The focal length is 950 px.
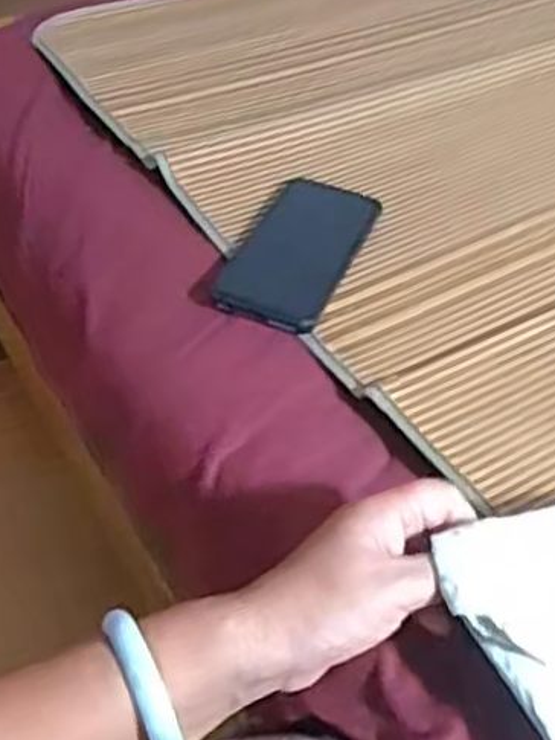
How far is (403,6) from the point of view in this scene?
3.214 ft

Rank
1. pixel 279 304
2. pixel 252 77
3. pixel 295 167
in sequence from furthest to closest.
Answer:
pixel 252 77 > pixel 295 167 > pixel 279 304

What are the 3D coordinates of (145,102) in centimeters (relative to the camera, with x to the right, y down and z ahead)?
(-11.8, -23.9, 83.1)

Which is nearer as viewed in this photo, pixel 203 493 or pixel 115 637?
pixel 115 637

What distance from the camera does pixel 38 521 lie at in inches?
42.99

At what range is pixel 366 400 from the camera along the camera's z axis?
1.980 ft

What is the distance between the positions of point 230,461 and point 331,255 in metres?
0.180

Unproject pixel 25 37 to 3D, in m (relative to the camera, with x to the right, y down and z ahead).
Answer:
(-0.252, -0.332, 0.921)

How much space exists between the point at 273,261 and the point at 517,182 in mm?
244

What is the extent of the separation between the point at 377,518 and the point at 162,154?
400 mm

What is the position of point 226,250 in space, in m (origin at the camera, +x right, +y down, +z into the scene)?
(-0.038, -0.089, 0.701)

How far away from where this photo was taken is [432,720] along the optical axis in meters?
0.486

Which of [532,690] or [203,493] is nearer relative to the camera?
[532,690]

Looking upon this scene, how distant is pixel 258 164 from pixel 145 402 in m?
0.250

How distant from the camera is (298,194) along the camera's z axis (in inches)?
29.28

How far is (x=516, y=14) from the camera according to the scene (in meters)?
1.009

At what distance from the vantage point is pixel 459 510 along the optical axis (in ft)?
1.561

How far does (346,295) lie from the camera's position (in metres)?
0.671

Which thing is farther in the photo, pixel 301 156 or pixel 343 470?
pixel 301 156

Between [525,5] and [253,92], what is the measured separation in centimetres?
37.3

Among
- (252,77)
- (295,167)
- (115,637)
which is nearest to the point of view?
(115,637)

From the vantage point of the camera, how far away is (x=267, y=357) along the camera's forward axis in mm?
637

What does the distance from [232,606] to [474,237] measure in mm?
394
